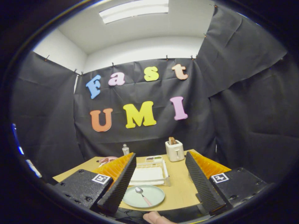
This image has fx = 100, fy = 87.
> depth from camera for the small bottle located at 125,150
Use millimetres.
799
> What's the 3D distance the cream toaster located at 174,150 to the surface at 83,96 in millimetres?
1315
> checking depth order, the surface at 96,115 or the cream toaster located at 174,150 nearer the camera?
cream toaster located at 174,150
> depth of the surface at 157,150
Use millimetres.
1023
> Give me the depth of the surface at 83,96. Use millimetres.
1133
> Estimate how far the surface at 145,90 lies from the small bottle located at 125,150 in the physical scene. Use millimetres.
778
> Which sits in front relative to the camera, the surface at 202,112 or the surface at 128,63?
surface at 202,112
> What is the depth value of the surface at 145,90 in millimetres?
1171
